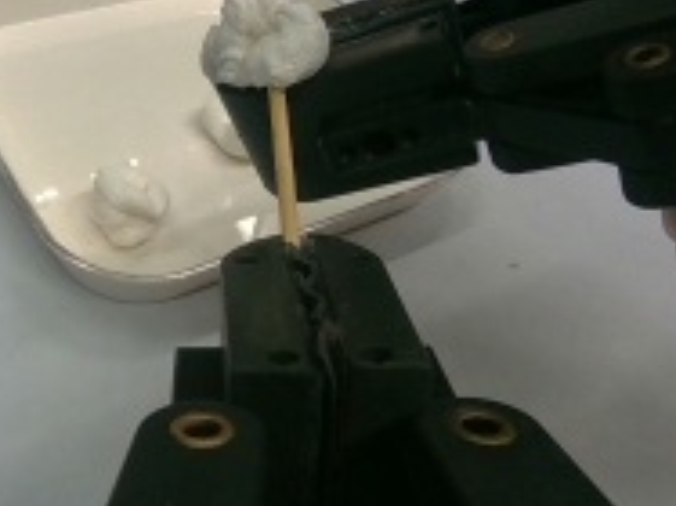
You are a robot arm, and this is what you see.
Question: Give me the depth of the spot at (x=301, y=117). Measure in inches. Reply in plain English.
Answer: From the viewpoint of this photo, the spot at (x=301, y=117) is 5.3 in away.

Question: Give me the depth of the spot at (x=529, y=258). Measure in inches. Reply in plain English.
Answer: From the viewpoint of this photo, the spot at (x=529, y=258) is 10.5 in away.

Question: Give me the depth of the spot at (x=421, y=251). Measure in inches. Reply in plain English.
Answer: From the viewpoint of this photo, the spot at (x=421, y=251) is 10.1 in away.

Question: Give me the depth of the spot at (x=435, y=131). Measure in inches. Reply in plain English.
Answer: From the viewpoint of this photo, the spot at (x=435, y=131) is 5.2 in away.

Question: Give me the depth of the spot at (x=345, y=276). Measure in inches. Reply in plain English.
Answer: From the viewpoint of this photo, the spot at (x=345, y=276) is 3.9 in away.

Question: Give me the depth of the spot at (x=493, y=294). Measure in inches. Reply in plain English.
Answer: From the viewpoint of this photo, the spot at (x=493, y=294) is 9.9 in away.

